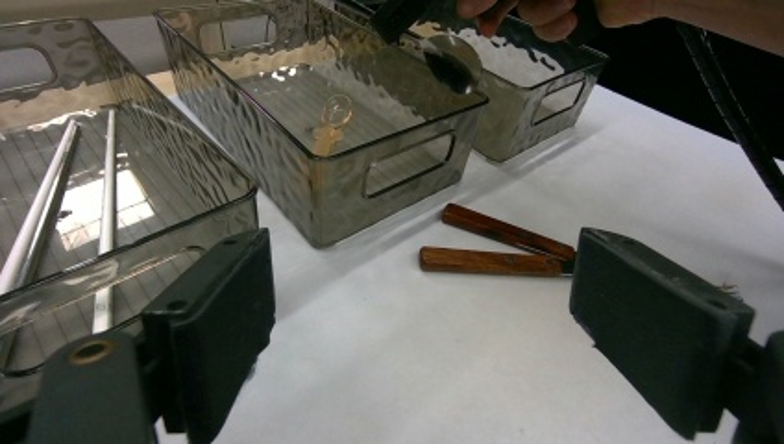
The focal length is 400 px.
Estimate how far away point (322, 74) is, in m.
0.46
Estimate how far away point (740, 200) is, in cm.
38.4
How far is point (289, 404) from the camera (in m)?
0.20
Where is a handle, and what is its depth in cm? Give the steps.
Pixel: (439, 259)
Edges: (420, 258), (558, 265)
Apparent size = sqrt((558 - 420)^2 + (265 - 258)^2) = 138 px
Real size: about 9.7 cm
Depth = focal length * real size / apparent size = 400 * 9.7 / 138 = 28.1 cm
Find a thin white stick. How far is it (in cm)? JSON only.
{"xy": [102, 319], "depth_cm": 20.6}
